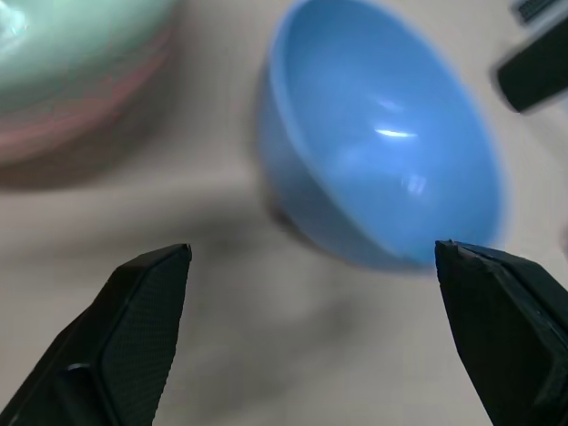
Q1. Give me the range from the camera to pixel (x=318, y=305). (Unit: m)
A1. Approximately 0.169m

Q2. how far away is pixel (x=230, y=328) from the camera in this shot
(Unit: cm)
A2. Approximately 14.1cm

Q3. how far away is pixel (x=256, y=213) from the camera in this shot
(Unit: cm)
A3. Approximately 16.9cm

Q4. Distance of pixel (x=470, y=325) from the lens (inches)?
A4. Approximately 3.2in

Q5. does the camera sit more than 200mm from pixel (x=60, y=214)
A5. No

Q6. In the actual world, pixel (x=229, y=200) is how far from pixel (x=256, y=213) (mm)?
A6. Approximately 14mm

